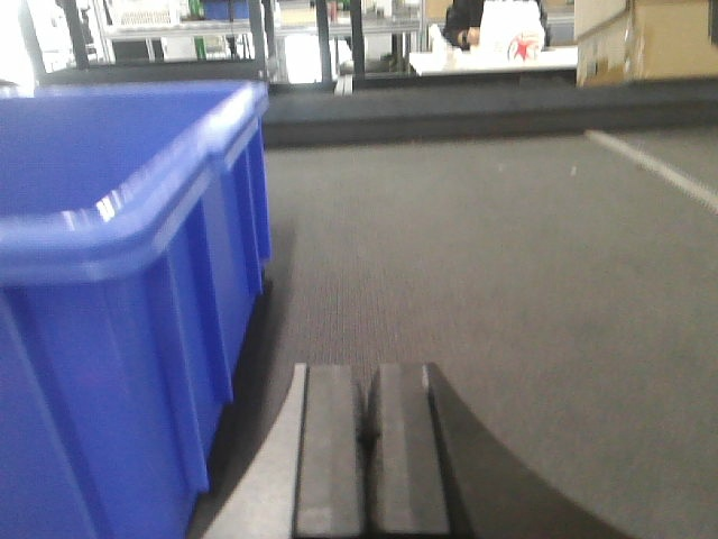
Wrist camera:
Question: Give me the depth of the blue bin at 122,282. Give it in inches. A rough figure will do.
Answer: Close to 8 in.

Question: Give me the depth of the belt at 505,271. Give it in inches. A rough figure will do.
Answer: Close to 20 in.

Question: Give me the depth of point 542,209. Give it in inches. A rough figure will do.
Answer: Close to 25 in.

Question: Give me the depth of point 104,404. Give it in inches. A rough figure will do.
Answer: Close to 8 in.

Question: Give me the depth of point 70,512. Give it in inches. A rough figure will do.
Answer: Close to 9 in.

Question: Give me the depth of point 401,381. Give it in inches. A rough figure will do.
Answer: Close to 4 in.

